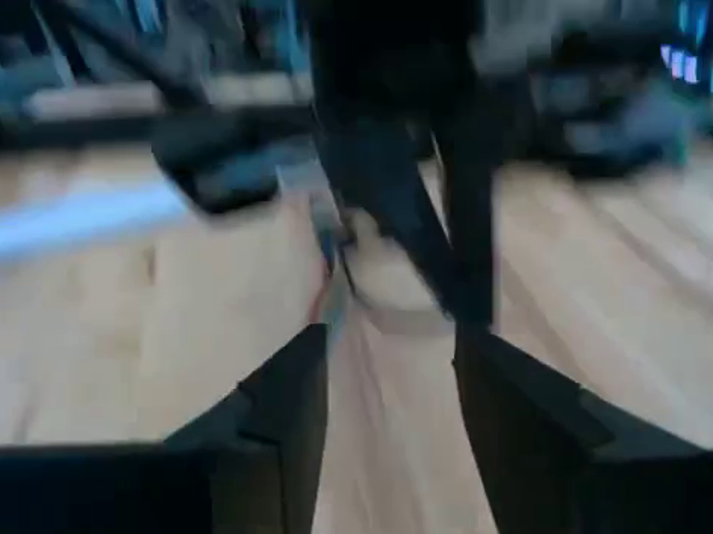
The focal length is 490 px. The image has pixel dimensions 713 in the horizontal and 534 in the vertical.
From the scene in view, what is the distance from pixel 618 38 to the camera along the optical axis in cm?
16.8

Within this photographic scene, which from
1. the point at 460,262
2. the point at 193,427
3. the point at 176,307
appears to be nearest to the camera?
the point at 193,427

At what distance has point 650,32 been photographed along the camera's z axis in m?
0.164

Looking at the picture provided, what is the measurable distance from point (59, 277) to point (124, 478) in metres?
0.368

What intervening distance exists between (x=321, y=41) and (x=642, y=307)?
26.9 centimetres

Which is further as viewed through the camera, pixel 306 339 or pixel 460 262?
pixel 460 262

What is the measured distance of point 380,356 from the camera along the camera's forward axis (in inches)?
11.11

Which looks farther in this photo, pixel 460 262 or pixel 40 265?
pixel 40 265

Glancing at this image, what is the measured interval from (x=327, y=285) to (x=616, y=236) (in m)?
0.235

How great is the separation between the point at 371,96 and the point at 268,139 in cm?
4.0

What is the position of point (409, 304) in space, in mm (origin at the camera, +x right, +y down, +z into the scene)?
(35, 25, 322)

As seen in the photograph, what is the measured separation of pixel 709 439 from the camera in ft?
0.768

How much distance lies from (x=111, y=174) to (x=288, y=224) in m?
0.207

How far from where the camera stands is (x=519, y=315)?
0.311 metres

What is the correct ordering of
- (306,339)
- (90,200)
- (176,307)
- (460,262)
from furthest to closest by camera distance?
(90,200) > (176,307) > (460,262) > (306,339)

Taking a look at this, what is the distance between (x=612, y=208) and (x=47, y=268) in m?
0.458

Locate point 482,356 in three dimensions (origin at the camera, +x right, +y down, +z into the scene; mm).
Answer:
(23, 16, 91)

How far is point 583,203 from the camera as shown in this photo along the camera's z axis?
17.10 inches

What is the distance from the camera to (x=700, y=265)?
35.7 cm

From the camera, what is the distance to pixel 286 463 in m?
0.062

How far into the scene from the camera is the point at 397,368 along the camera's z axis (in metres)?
0.274

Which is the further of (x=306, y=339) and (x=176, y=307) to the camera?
(x=176, y=307)

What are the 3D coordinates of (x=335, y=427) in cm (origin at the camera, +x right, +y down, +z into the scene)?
(-1.0, 8.0, 24.3)
